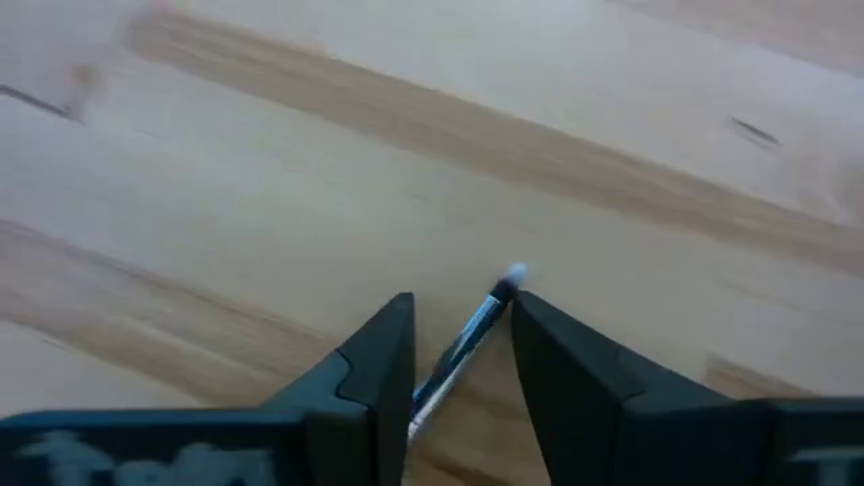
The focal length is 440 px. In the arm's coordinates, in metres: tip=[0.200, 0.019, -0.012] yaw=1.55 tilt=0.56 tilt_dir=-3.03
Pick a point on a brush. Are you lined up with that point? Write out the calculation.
Brush: at (465, 343)
Going straight down, the gripper lands at: (472, 313)
Error right in the picture ≈ -0.002 m
Error up in the picture ≈ -0.007 m
Picture right, in the arm's axes = (cos(yaw), sin(yaw)) = (cos(1.55), sin(1.55)) = (0.021, 1.000)
Picture up, in the arm's axes = (-sin(yaw), cos(yaw)) = (-1.000, 0.021)
Move = error right · picture right + error up · picture up = -0.002 · (0.021, 1.000) + (-0.007) · (-1.000, 0.021) = (0.007, -0.002) m
Target = tip + move = (0.200, 0.019) + (0.007, -0.002) = (0.207, 0.017) m
Length of the move = √(0.007² + (-0.002)²) = 0.007 m
Lined up (within 0.02 m)? 0.007 < 0.02, so yes
